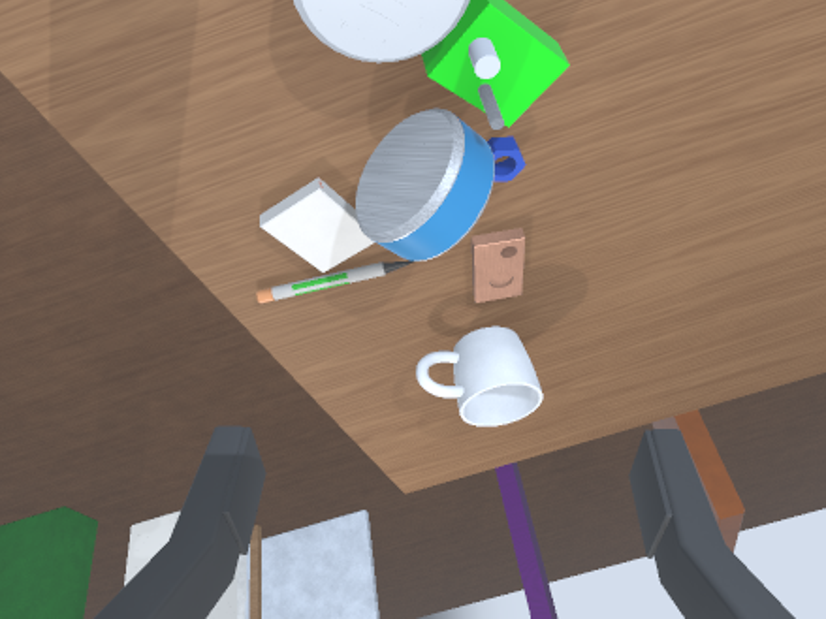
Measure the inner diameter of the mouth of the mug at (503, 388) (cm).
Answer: 6.7
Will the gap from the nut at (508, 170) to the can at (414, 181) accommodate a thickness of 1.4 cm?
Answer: Yes
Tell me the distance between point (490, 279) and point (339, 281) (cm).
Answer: 11.6
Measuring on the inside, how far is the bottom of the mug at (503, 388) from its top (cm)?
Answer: 5.8
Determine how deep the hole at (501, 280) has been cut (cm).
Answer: 0.3
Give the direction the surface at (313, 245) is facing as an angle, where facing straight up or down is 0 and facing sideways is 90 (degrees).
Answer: 0
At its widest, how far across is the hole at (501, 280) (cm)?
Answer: 1.9
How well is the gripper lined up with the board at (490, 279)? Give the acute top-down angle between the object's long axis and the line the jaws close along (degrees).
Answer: 87
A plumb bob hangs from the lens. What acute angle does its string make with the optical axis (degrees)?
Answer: 53
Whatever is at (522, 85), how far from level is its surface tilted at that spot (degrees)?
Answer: 0
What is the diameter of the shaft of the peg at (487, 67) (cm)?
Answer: 1.3
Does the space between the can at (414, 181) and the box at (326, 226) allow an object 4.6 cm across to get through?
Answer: No
